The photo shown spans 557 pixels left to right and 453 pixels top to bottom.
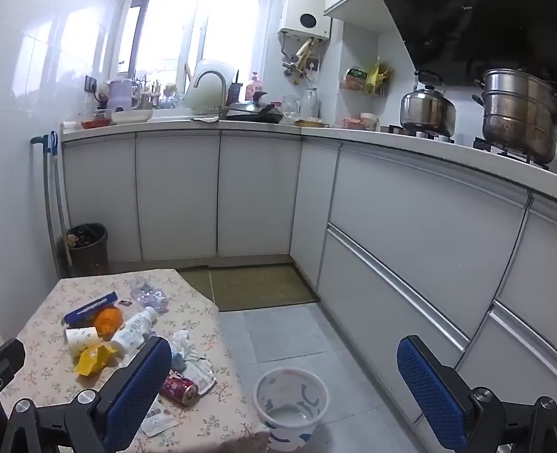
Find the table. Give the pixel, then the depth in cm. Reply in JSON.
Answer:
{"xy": [196, 431], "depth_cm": 35.6}

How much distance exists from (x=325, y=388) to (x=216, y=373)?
0.27m

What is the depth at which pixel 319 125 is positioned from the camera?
154.7 cm

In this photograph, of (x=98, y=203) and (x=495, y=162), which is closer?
(x=495, y=162)

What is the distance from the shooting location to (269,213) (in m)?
1.38

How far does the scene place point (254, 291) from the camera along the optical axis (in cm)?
125.2

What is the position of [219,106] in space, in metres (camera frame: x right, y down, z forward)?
(-0.349, -0.728, 1.497)

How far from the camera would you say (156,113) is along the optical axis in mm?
1483

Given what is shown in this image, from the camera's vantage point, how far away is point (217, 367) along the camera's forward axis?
511mm

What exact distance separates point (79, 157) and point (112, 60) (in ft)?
3.02

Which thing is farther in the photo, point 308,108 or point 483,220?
point 308,108

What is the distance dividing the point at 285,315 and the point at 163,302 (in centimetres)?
58.9

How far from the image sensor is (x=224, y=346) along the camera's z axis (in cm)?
57.9

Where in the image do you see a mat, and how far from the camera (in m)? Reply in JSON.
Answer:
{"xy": [258, 286], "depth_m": 1.302}

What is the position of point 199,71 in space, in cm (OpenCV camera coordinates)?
(-45.4, -91.0, 134.2)

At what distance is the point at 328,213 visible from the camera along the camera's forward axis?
1.05 metres

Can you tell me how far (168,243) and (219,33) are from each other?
1.48 m

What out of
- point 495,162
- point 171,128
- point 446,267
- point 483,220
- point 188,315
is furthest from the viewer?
point 171,128

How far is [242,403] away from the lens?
430mm

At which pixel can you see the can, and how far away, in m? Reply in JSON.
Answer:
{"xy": [178, 387], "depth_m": 0.403}

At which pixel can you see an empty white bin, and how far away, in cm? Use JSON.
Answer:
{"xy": [291, 409], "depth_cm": 64.4}
